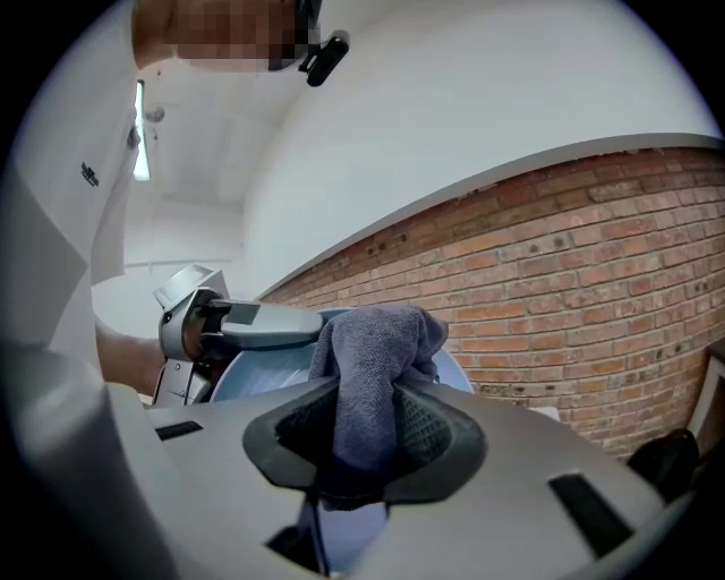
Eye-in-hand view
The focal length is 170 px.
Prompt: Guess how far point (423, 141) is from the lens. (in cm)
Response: 46 cm

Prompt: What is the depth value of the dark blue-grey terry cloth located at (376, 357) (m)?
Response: 0.09 m

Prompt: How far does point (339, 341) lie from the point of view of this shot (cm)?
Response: 10 cm

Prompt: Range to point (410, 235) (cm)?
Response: 71 cm

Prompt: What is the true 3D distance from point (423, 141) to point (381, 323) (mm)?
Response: 671 mm

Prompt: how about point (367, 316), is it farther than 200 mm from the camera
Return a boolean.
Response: False

